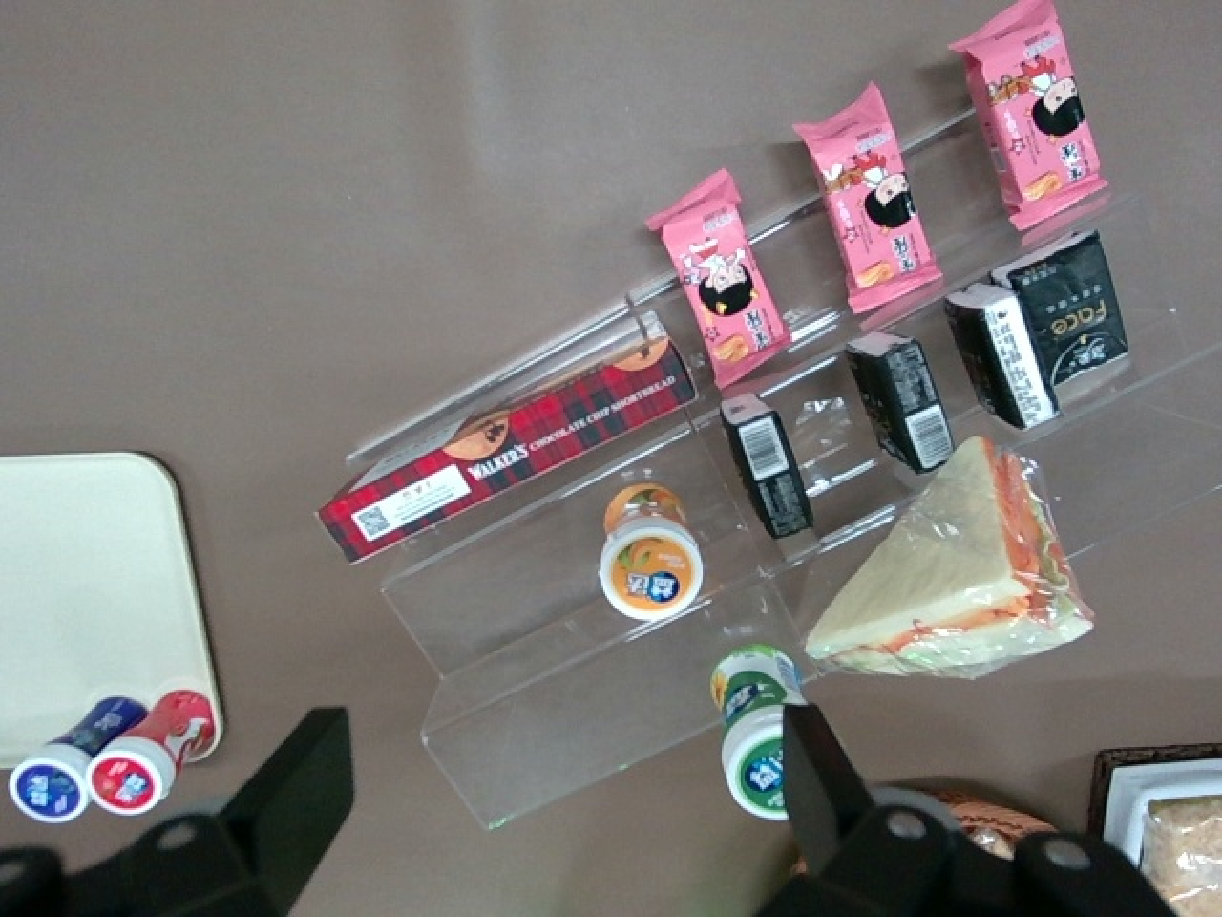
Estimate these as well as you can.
(1) Estimate the real-world distance between the green-capped small bottle located at column 758, row 755 and the sandwich located at column 953, row 575.
Solution: 12.4cm
(2) 12cm of clearance, enough for the orange-capped small bottle located at column 650, row 558?
Solution: yes
(3) Tell me: the sandwich located at column 953, row 575 or the orange-capped small bottle located at column 650, row 558, which is nearer the camera?
Solution: the sandwich
